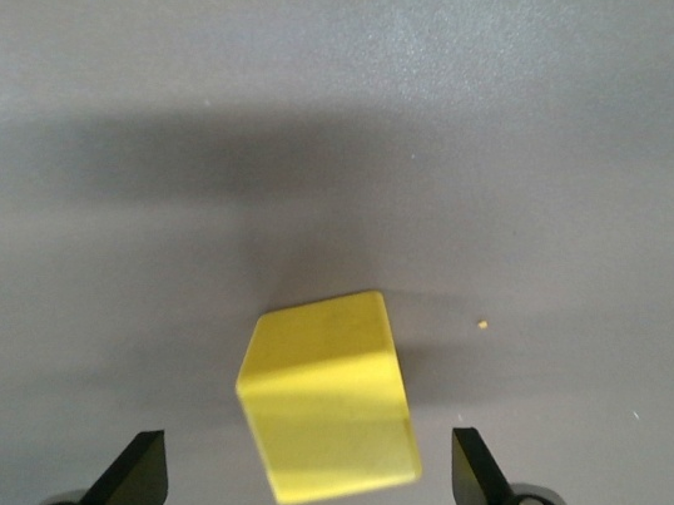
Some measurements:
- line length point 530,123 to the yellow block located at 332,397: 4.5 inches.
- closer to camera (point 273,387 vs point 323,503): Point 273,387.
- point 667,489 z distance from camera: 8.5 inches.
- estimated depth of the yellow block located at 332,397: 5.8 inches.
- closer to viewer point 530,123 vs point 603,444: Point 530,123.
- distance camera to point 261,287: 7.4 inches.
